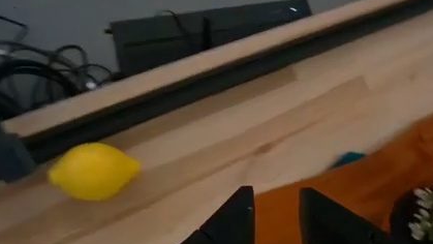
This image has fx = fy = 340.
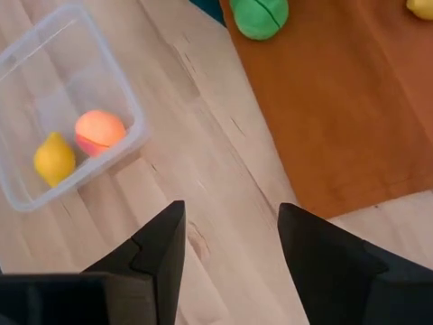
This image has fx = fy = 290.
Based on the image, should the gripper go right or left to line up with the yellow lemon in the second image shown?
left

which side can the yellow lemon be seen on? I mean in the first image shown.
left

